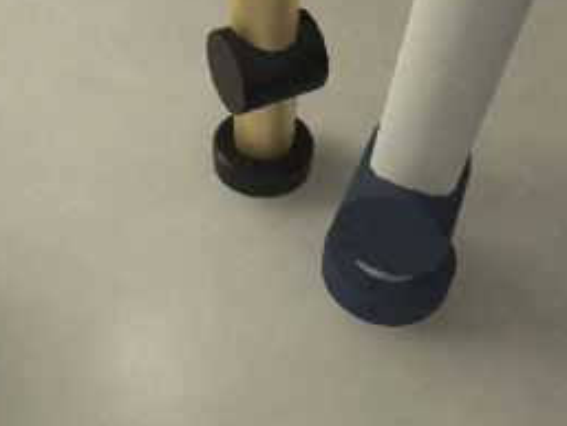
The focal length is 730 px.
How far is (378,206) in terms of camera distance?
52.2cm

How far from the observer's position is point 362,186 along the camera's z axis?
0.53m

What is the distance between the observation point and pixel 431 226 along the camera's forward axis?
517 mm

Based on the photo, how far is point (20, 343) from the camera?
1.944ft

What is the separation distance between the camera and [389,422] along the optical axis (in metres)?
0.56

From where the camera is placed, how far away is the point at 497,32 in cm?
41.1
